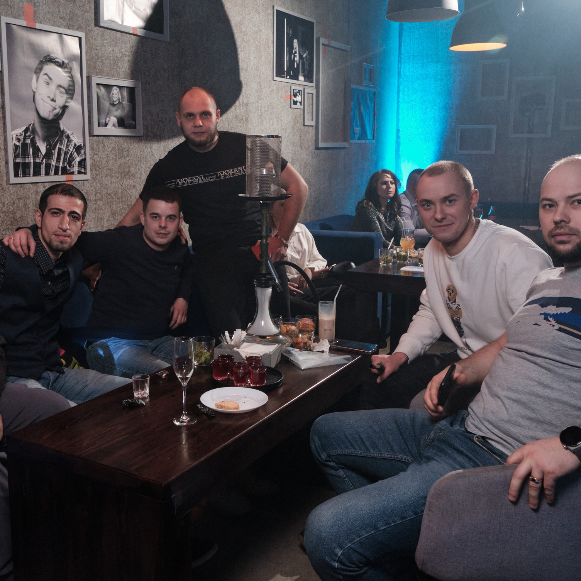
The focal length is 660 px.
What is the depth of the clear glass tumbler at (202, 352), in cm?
228.1
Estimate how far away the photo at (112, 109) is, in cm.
326.0
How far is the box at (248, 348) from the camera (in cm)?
220.5
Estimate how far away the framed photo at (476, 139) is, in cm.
620.9
